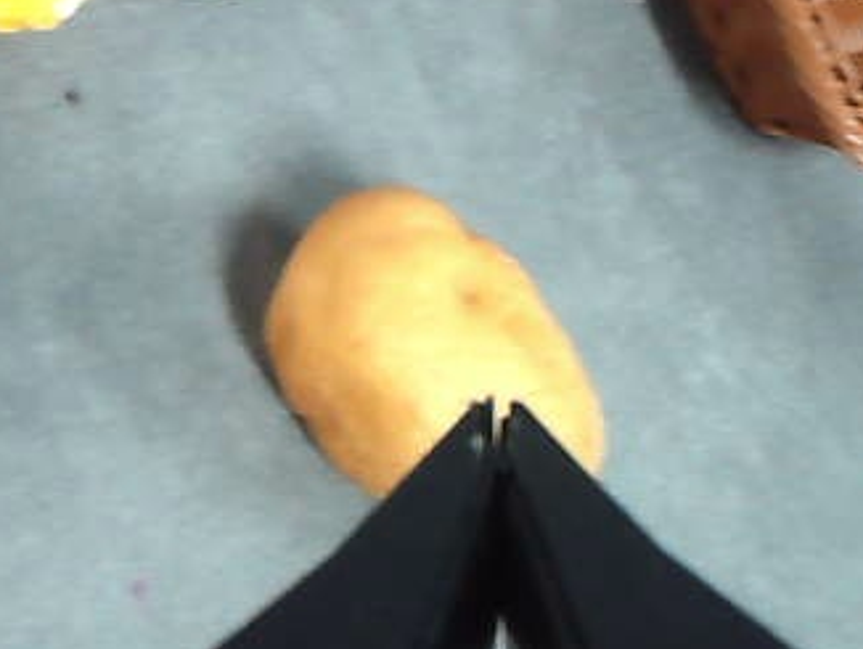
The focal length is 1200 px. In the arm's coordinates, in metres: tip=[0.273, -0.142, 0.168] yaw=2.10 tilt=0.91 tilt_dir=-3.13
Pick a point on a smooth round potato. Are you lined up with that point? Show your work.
Smooth round potato: pixel (403, 319)
Going straight down, the gripper lands at: (102, 571)
Error right in the picture ≈ 0.042 m
Error up in the picture ≈ 0.048 m
Picture right, in the arm's axes = (cos(yaw), sin(yaw)) = (cos(2.10), sin(2.10)) = (-0.505, 0.863)
Picture up, in the arm's axes = (-sin(yaw), cos(yaw)) = (-0.863, -0.505)
Move = error right × picture right + error up × picture up = 0.042 × (-0.505, 0.863) + 0.048 × (-0.863, -0.505) = (-0.063, 0.012) m
New position = tip + move = (0.273, -0.142) + (-0.063, 0.012) = (0.210, -0.130) m
Distance to move = √((-0.063)² + 0.012²) = 0.064 m
Lined up (within 0.02 m)? 0.064 ≥ 0.02, so no
